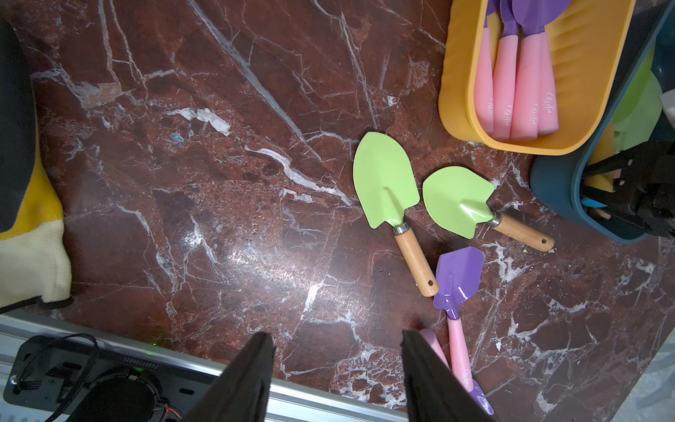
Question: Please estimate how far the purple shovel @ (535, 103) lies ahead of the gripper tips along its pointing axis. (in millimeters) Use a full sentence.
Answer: Along where the gripper points, the separation between its tips and the purple shovel @ (535, 103) is 212 millimeters.

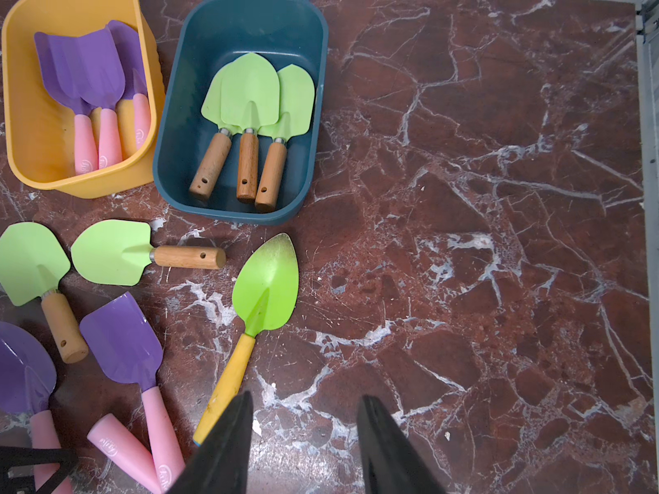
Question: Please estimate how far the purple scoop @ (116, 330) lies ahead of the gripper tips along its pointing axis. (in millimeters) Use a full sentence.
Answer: Along where the gripper points, the separation between its tips and the purple scoop @ (116, 330) is 175 millimeters.

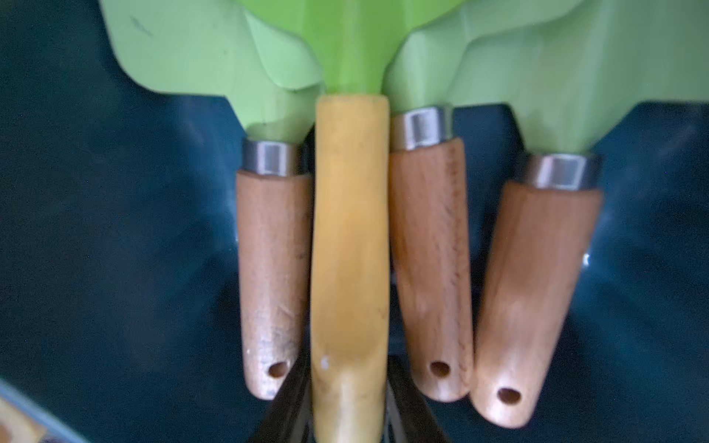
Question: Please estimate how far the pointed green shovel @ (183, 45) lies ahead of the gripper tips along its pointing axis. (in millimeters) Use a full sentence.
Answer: Along where the gripper points, the separation between its tips and the pointed green shovel @ (183, 45) is 8 millimeters.

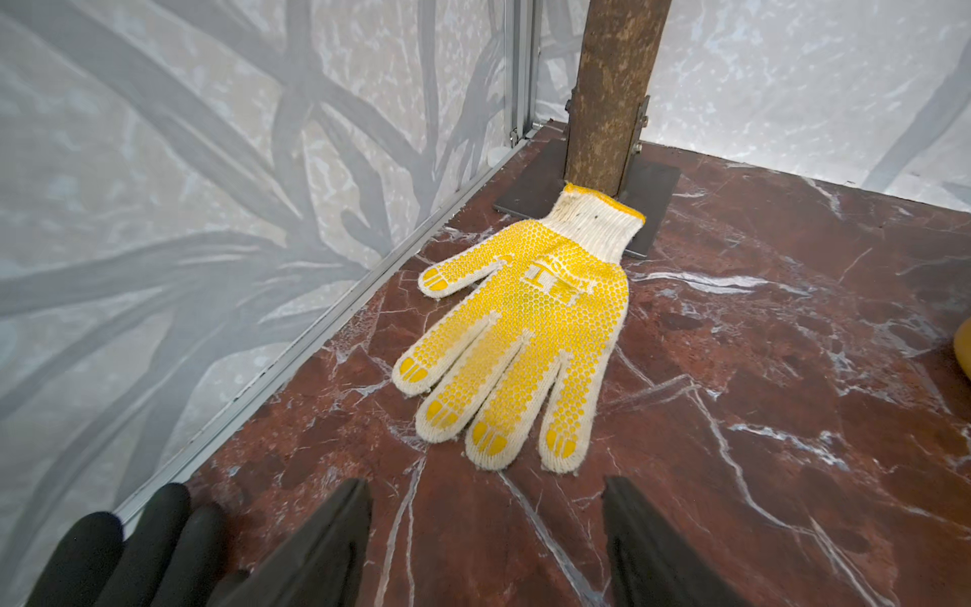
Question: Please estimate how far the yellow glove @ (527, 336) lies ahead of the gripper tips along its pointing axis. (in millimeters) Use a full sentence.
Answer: Along where the gripper points, the separation between its tips and the yellow glove @ (527, 336) is 133 millimeters.

